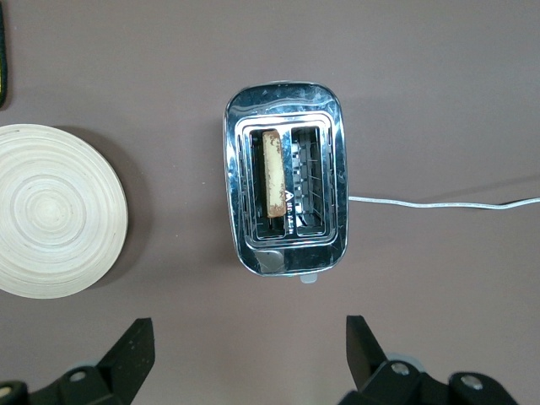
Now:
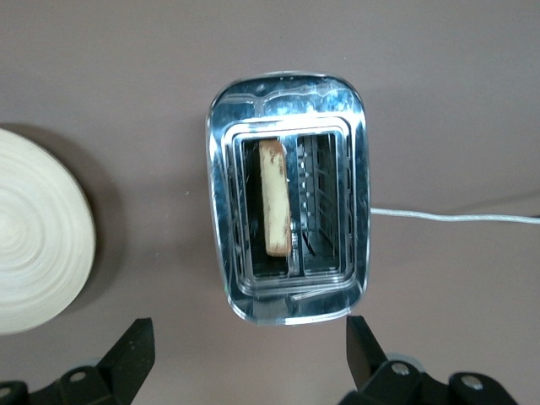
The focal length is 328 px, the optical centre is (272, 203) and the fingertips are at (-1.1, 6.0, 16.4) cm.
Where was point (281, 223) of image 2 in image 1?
[278, 189]
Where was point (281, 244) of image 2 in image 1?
[278, 205]
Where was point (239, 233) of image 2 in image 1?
[247, 203]
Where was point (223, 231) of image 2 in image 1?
[234, 199]
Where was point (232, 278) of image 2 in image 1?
[241, 237]
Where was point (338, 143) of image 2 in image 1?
[322, 134]
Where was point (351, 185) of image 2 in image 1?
[332, 165]
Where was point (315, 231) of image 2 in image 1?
[309, 212]
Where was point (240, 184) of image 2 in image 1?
[248, 164]
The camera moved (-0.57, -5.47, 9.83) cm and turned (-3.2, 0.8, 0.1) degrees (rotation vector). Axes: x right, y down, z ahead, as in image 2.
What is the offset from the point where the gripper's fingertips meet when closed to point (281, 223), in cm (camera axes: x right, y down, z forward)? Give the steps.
Same point in image 1: (278, 189)
Lens distortion: small
Without the rotation = (278, 189) rotated by (3.2, -0.8, -0.1) degrees = (273, 171)
Parallax in y = 171 - 223 = -52 px
Pixels from centre = 171 - 203 = -32 px
Depth = (focal length * move down - pixels from centre * move ahead) / parallax = (328 * (-5.47) - (-32) * 9.83) / (-52) = (-1794.16 - (-314.56)) / (-52) = -1479.6 / (-52) = 28.5 cm
Right of the camera = (x - centre x) * depth / focal length = (281 - 272) * 28.5 / 328 = 0.8 cm
Down from the camera = (y - centre y) * depth / focal length = (223 - 203) * 28.5 / 328 = 1.7 cm
From the fingertips = (right, down, depth) - fingertips = (0.8, 1.7, 28.5) - (-1.1, 6.0, 16.4) = (1.9, -4.3, 12.1) cm
Would the fingertips close on that exact spot? no
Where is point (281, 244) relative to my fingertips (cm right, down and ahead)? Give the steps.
Same point in image 1: (278, 205)
Lens distortion: small
Without the rotation = (278, 205) rotated by (3.2, -0.8, -0.1) degrees = (273, 187)
Parallax in y = 187 - 244 = -57 px
Pixels from centre = 187 - 203 = -16 px
Depth = (focal length * move down - pixels from centre * move ahead) / parallax = (328 * (-5.47) - (-16) * 9.83) / (-57) = (-1794.16 - (-157.28)) / (-57) = -1636.88 / (-57) = 28.7 cm
Right of the camera = (x - centre x) * depth / focal length = (281 - 272) * 28.7 / 328 = 0.8 cm
Down from the camera = (y - centre y) * depth / focal length = (244 - 203) * 28.7 / 328 = 3.6 cm
From the fingertips = (right, down, depth) - fingertips = (0.8, 3.6, 28.7) - (-1.1, 6.0, 16.4) = (1.9, -2.4, 12.3) cm
Would the fingertips close on that exact spot? no
